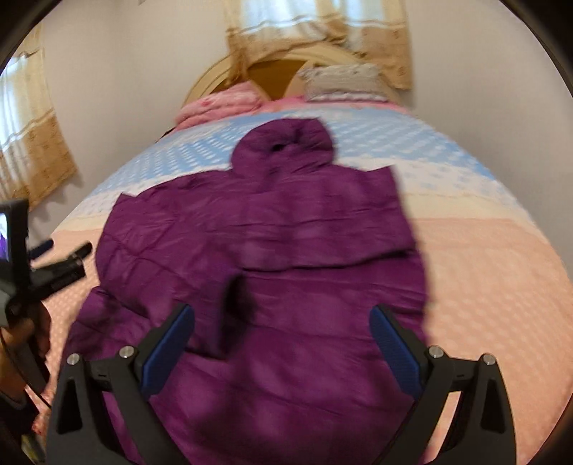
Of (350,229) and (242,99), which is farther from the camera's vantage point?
(242,99)

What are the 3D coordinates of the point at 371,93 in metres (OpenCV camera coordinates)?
(0.589, -0.965, 1.080)

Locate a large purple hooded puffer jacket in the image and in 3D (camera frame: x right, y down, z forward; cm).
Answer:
(287, 250), at (0.8, 0.8, 23.9)

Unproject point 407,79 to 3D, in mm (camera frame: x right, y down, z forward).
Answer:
(952, -1233, 1087)

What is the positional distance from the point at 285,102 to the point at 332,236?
1.389m

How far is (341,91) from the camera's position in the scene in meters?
1.112

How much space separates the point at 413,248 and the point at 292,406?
0.194 metres

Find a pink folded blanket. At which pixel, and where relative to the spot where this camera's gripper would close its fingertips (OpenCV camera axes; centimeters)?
[222,104], offset (-36.2, -91.4, 101.6)

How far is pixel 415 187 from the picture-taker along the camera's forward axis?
12.82 inches

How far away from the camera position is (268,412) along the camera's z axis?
0.127 metres

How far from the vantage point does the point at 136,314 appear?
19.8 cm

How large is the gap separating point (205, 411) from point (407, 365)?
151mm

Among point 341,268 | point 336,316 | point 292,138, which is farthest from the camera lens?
point 292,138

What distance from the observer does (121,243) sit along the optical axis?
22.2 cm

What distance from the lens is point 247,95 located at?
1.165 metres

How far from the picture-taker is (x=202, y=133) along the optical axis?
2.932 ft

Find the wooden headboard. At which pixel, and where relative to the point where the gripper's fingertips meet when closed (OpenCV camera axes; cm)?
(272,72), offset (-5.6, -133.6, 115.9)

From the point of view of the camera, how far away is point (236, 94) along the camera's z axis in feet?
3.809

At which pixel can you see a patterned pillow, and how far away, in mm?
(340, 82), 1107 mm

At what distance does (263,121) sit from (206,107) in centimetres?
58.3

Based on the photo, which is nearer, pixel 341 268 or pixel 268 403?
pixel 268 403
